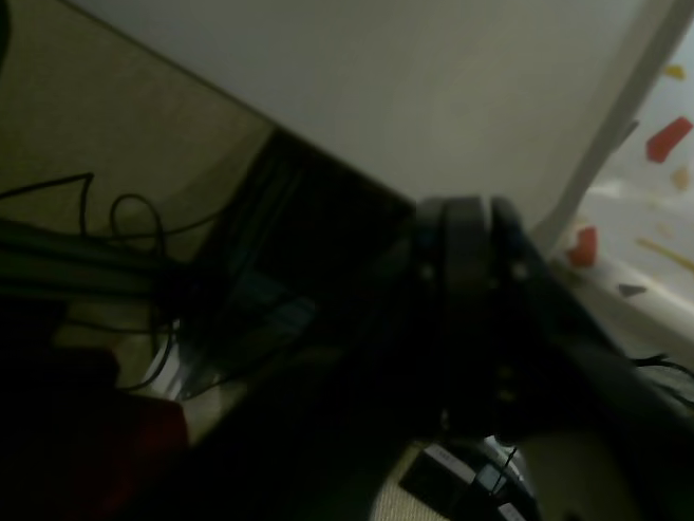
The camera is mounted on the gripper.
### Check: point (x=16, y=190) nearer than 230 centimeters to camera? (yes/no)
yes

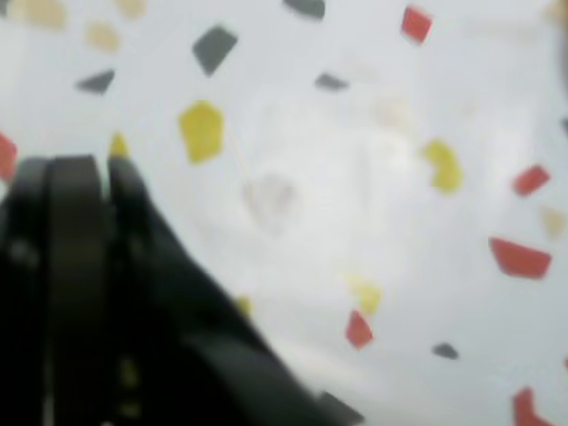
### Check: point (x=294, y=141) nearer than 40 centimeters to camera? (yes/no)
yes

